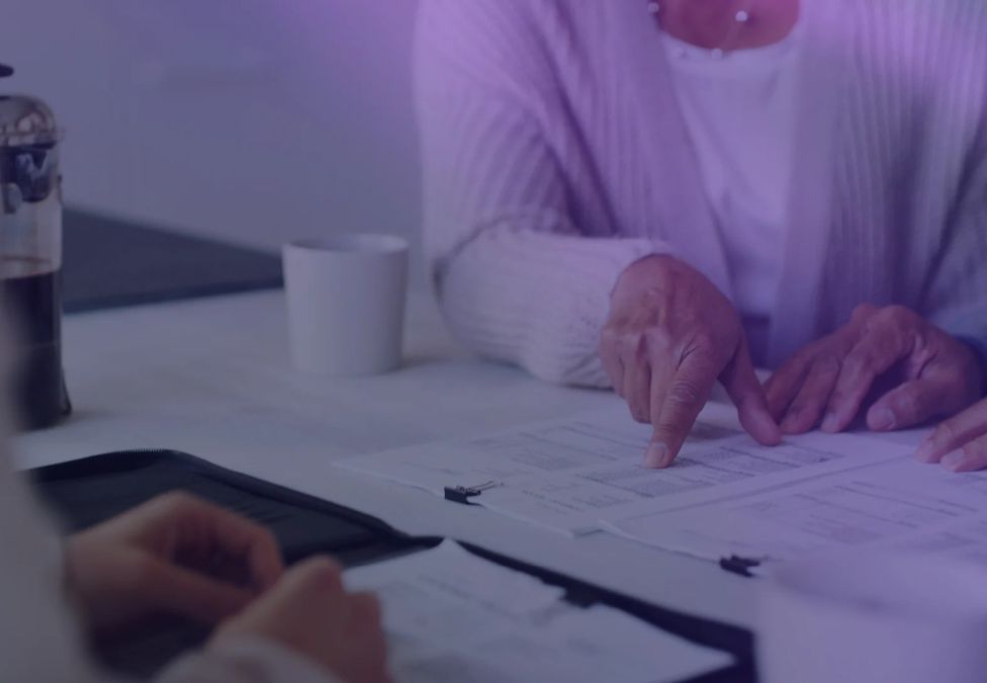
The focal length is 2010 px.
Not the pixel distance, the real one: how far is the white ceramic mug seen at <346, 303> from the spot at pixel <687, 59>? Answer in a sentence.
Going straight from the white ceramic mug seen at <346, 303> to the spot at pixel <687, 59> covers 0.37 m.
How long would a straight line from the spot at pixel <786, 264> to the spot at pixel <539, 8> be? Answer in a sentence.
The straight-line distance between the spot at pixel <786, 264> and the spot at pixel <539, 8> is 0.27 m.
Please tell me the depth of the white ceramic mug seen at <346, 303> as seen from the camera. Answer in a sentence.
Judging by eye, the white ceramic mug seen at <346, 303> is 1.35 m from the camera.
